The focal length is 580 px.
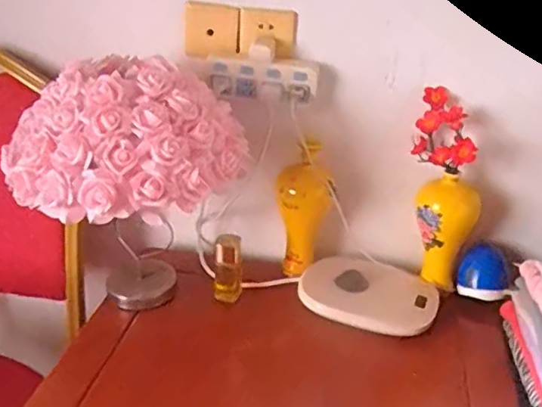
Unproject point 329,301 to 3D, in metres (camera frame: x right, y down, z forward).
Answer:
(0.097, 0.161, 0.951)

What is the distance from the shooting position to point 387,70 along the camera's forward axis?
36.52 inches

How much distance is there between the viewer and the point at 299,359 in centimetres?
88.4

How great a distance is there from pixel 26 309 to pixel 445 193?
0.84 metres

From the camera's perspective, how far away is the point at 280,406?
0.83 metres

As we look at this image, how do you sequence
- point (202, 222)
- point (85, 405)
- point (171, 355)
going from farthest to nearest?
point (202, 222), point (171, 355), point (85, 405)

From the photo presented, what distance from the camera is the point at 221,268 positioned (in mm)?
938

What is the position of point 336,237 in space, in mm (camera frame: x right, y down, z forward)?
(120, 62, 1067)

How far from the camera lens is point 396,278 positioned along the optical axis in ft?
3.16

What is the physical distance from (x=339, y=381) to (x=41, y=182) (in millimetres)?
501

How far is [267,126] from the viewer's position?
0.98 metres

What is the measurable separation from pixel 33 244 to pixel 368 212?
2.838ft

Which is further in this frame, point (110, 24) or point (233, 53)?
point (110, 24)

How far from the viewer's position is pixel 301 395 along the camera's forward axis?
0.84 m

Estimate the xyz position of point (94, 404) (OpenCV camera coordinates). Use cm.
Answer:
(-23.5, 26.6, 76.8)

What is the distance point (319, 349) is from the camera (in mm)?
899

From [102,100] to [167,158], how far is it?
0.376 ft

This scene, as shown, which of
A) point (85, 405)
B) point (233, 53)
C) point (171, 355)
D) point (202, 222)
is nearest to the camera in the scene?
point (85, 405)

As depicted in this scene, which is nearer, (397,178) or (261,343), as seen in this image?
(261,343)

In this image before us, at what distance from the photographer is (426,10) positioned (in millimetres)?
892

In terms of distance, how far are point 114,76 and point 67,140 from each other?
4.39 inches

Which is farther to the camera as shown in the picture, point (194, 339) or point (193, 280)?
point (193, 280)

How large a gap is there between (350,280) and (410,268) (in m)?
0.15
